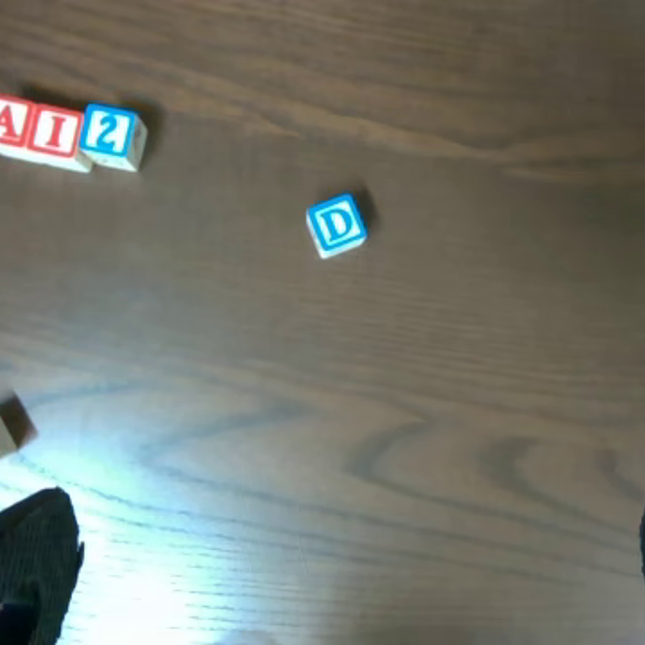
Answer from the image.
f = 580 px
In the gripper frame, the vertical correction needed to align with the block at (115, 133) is 3 centimeters up.
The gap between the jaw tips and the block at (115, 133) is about 33 centimeters.
